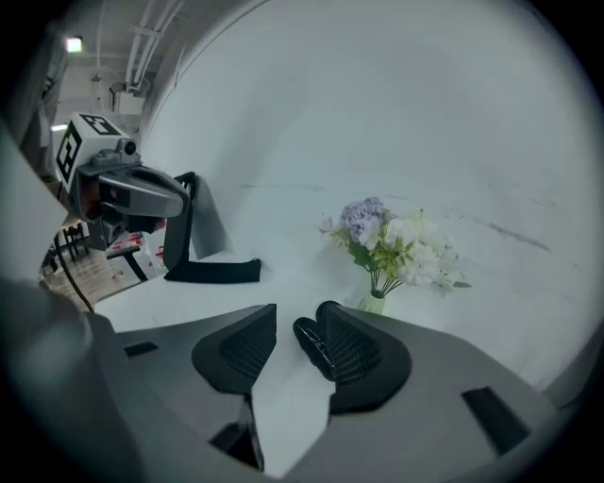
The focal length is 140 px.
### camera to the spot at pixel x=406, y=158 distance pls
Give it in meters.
Looks like 0.223 meters.

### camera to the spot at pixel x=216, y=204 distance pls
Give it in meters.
Looks like 0.595 meters.

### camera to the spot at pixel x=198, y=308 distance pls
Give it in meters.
Looks like 0.323 meters.

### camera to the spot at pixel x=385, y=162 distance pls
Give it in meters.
Looks like 0.248 meters.

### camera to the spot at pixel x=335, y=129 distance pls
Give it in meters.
Looks like 0.275 meters.

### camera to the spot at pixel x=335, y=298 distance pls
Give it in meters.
Looks like 0.407 meters.

